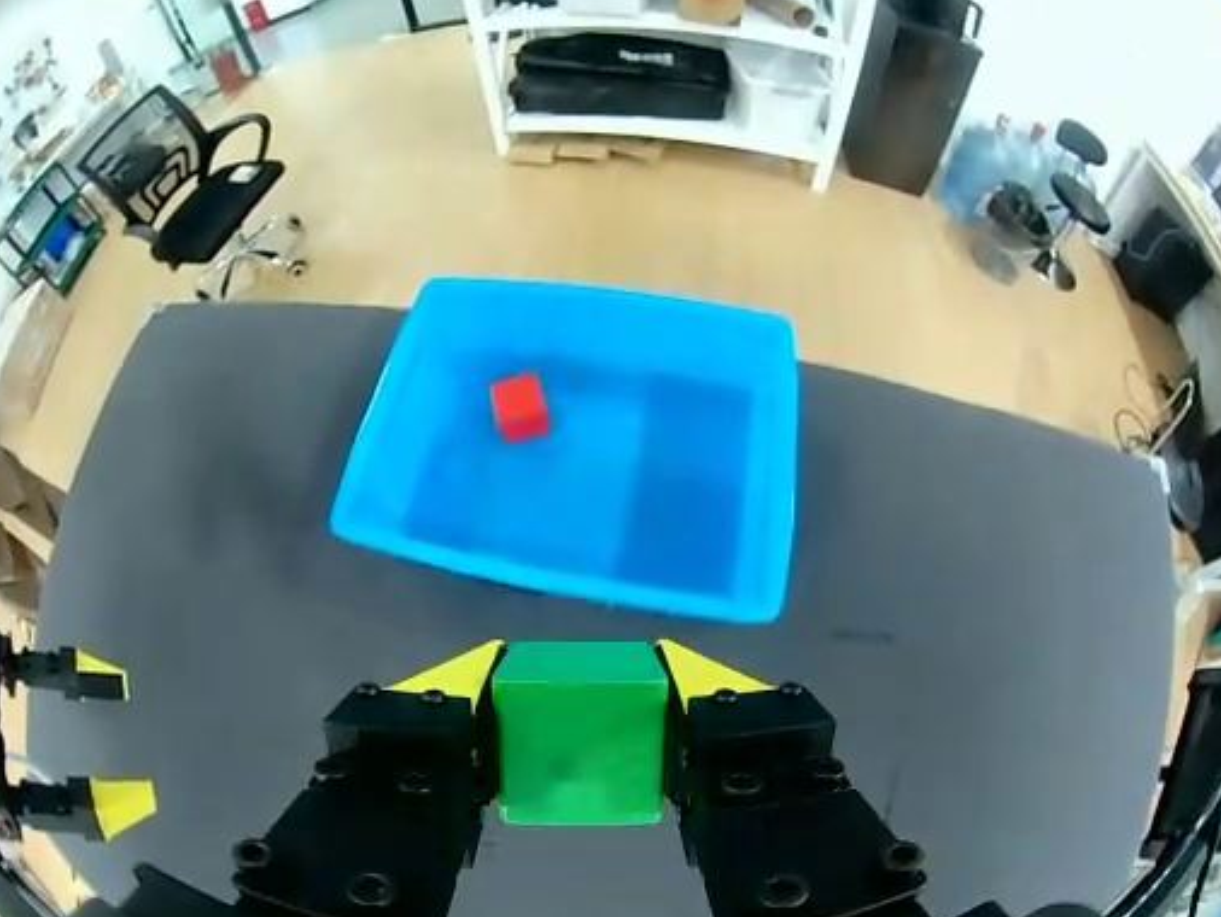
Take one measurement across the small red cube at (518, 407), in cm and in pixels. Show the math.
Actual size ≈ 4.0 cm
Endpoints: (511, 377), (527, 441)
Size in pixels = √((527 − 511)² + (441 − 377)²) = 66 px
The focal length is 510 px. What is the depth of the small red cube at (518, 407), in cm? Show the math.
Distance from the camera = focal length × actual size / size in pixels = 510 × 4.0 / 66 = 30.9 cm
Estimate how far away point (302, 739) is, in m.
0.26
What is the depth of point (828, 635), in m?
0.27
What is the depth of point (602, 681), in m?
0.09
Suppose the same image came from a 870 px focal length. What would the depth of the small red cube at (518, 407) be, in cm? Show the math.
Distance from the camera = focal length × actual size / size in pixels = 870 × 4.0 / 66 = 52.7 cm
